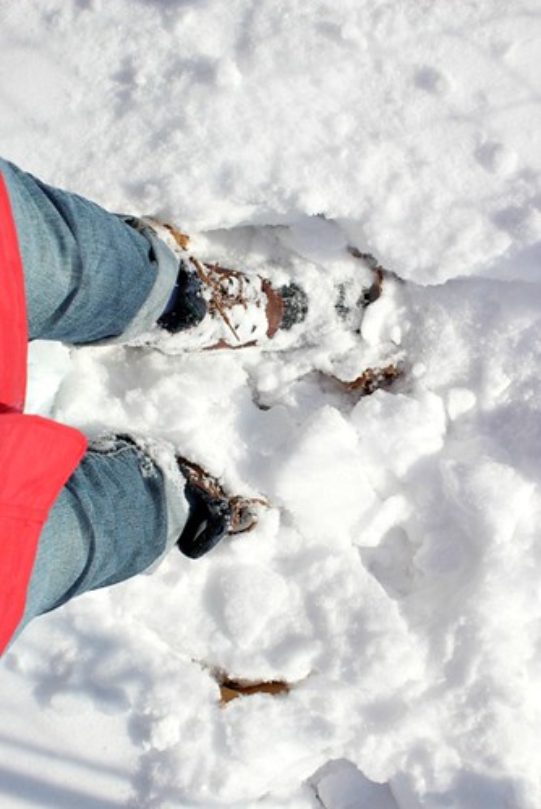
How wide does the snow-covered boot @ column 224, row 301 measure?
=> 0.11 metres.
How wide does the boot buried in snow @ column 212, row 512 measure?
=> 0.12 metres.
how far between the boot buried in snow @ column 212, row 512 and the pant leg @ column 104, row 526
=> 0.22 metres.
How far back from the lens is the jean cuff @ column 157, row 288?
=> 1.45 metres.
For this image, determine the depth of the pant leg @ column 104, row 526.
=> 1.38 metres.
